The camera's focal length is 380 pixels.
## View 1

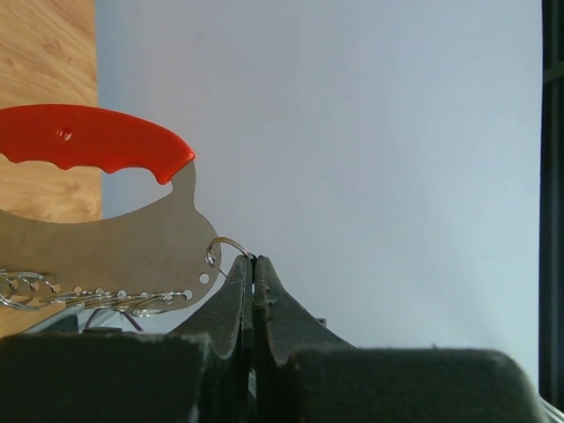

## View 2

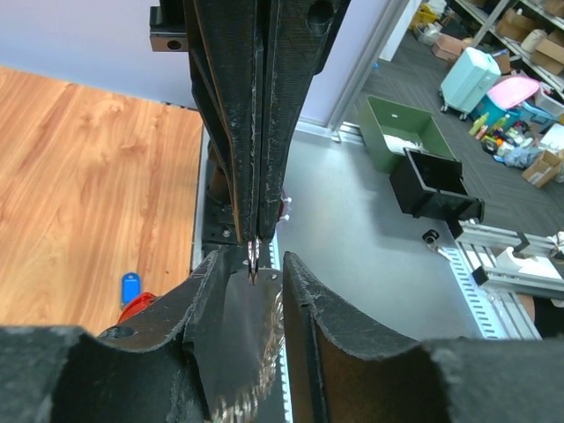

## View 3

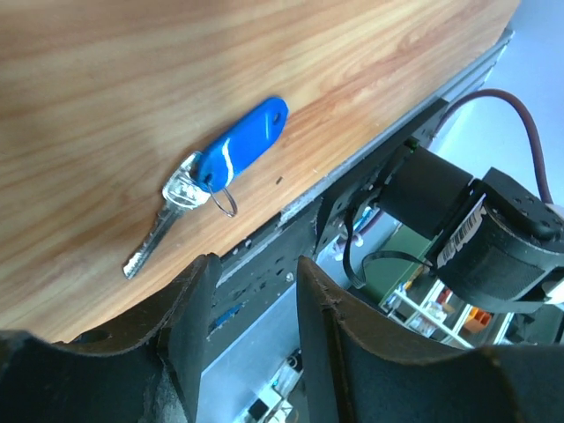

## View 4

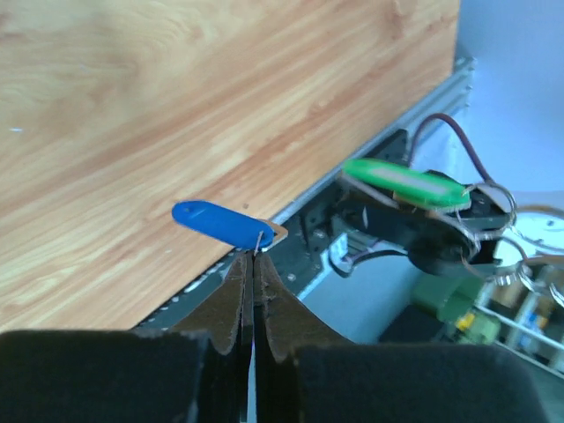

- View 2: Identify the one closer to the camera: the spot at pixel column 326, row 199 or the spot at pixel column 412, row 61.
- the spot at pixel column 326, row 199
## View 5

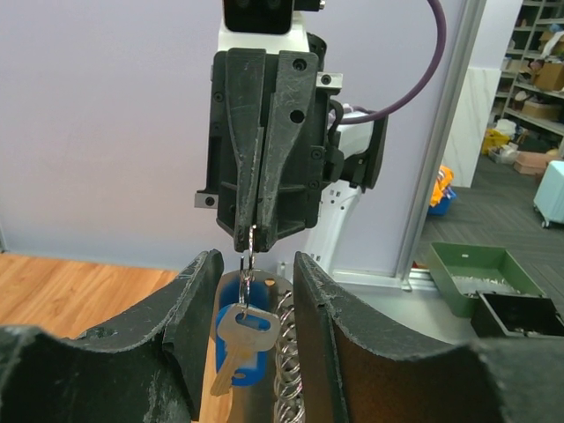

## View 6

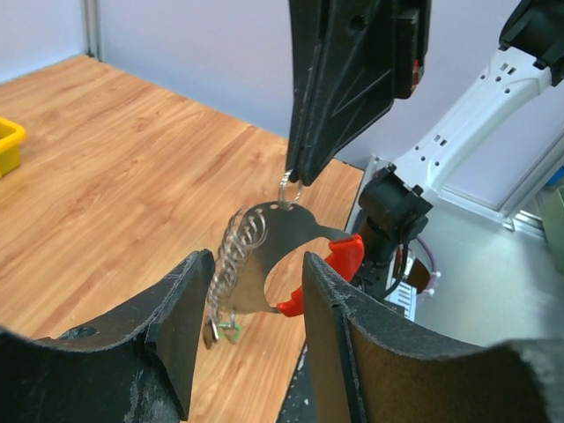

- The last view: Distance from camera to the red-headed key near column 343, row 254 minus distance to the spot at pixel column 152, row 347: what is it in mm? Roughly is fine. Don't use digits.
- one hundred sixty-nine millimetres
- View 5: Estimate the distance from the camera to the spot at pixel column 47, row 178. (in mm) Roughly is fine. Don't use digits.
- eight hundred fifty-one millimetres
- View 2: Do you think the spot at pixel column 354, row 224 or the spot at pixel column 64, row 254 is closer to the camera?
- the spot at pixel column 64, row 254
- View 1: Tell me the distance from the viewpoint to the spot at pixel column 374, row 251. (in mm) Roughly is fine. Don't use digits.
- eight hundred fifty millimetres
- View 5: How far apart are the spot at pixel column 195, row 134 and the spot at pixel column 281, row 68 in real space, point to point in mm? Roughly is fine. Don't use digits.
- six hundred twenty-eight millimetres
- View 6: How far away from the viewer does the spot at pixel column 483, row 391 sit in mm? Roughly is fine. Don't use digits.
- thirty-nine millimetres
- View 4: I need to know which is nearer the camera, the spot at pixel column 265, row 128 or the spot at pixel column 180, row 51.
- the spot at pixel column 180, row 51
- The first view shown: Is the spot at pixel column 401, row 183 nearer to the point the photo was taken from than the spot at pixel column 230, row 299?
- no
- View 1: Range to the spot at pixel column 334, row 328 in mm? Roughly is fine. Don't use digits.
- eight hundred fifty-three millimetres
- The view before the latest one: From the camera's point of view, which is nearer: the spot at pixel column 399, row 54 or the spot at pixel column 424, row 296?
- the spot at pixel column 399, row 54
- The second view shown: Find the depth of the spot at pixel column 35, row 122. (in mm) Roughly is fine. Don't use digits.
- five hundred ninety-six millimetres
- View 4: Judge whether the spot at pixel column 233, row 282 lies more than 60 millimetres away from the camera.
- yes
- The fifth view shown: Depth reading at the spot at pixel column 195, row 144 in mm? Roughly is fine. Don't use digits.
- eight hundred twelve millimetres
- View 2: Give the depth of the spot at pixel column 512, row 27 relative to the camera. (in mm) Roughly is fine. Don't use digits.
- four thousand three hundred ninety-seven millimetres
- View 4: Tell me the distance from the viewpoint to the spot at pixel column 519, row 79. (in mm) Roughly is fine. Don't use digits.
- five hundred sixty-three millimetres
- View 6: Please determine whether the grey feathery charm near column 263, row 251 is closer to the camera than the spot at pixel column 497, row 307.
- yes
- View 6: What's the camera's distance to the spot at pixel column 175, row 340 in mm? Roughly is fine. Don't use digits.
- ninety-one millimetres
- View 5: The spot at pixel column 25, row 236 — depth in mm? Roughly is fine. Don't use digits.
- nine hundred nineteen millimetres
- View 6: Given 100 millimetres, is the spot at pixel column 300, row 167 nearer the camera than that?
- no
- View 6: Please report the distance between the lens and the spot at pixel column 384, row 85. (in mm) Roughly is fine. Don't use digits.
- two hundred twenty-two millimetres
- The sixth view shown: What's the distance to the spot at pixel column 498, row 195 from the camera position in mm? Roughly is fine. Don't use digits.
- eight hundred eight millimetres
